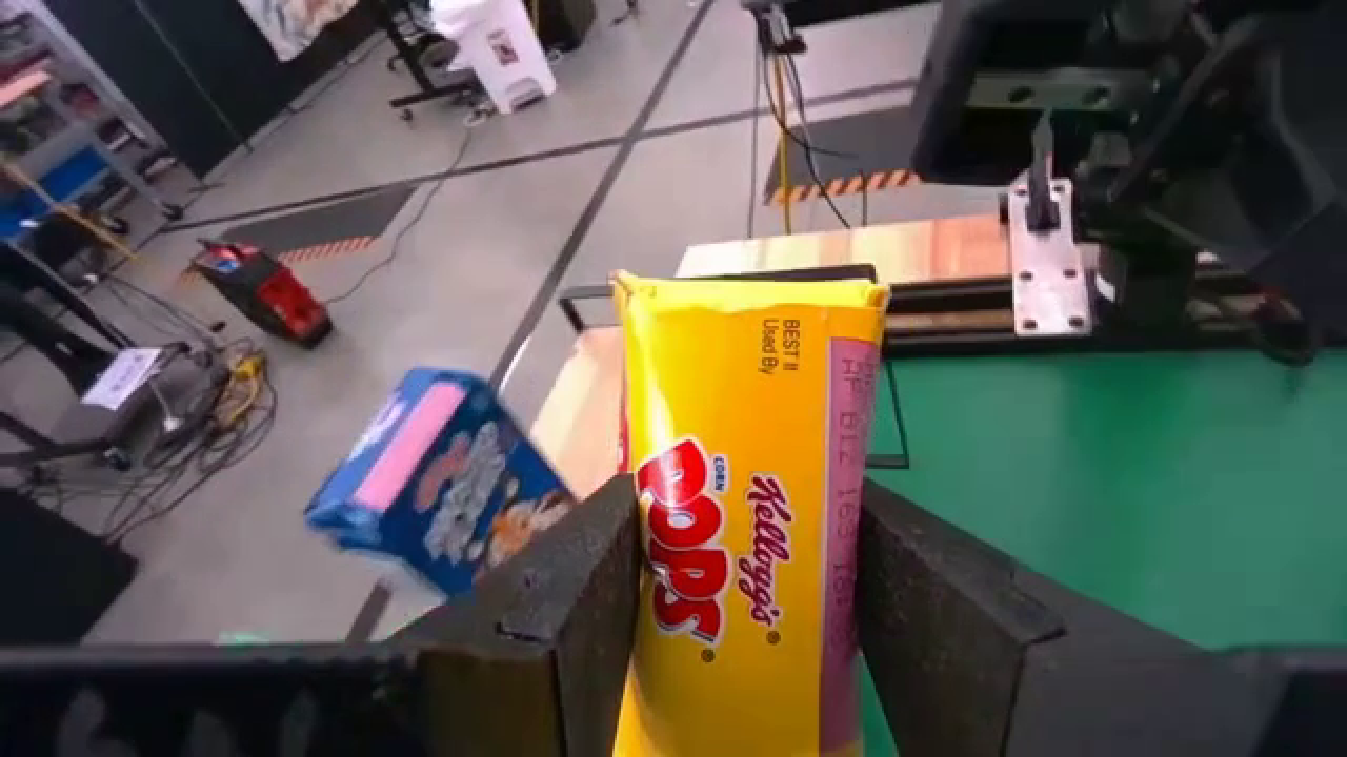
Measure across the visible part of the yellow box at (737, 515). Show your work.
Physical size ≈ 2.9 cm
Edges: (638, 515), (857, 515)
Size in pixels = 857 - 638 = 219 px
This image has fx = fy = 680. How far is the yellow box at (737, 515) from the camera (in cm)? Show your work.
Depth = focal length * physical size / size in pixels = 680 * 2.9 / 219 = 9.0 cm
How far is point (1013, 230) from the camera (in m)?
0.58
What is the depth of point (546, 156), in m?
3.08
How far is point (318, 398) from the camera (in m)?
2.40
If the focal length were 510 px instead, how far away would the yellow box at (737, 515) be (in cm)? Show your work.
Depth = focal length * physical size / size in pixels = 510 * 2.9 / 219 = 6.8 cm
